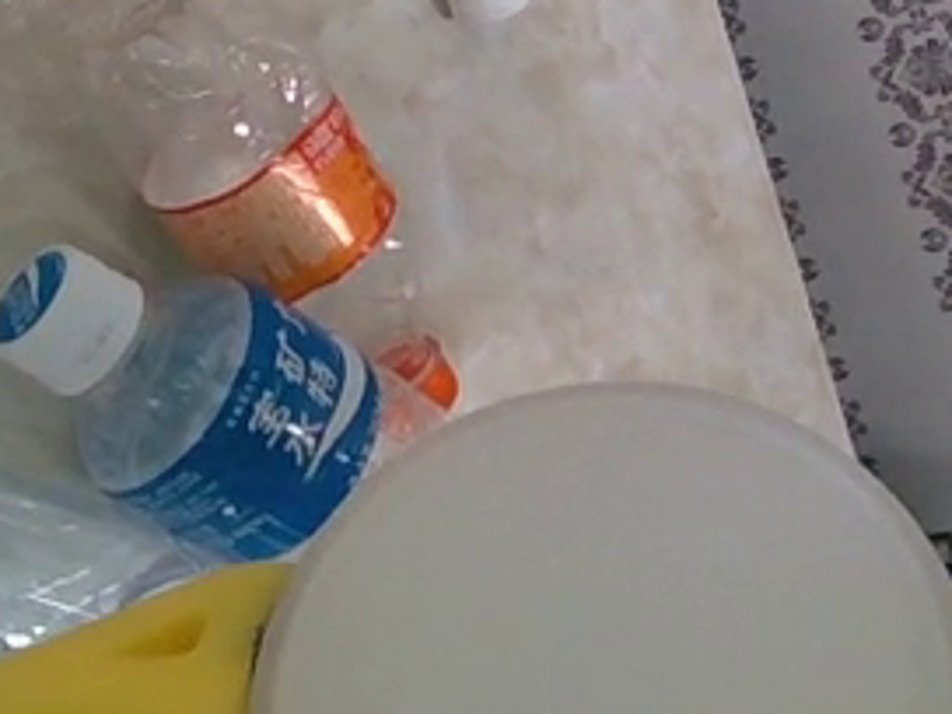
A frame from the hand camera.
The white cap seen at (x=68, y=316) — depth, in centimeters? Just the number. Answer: 31.3
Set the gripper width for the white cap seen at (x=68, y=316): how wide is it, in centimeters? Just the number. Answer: 3.2
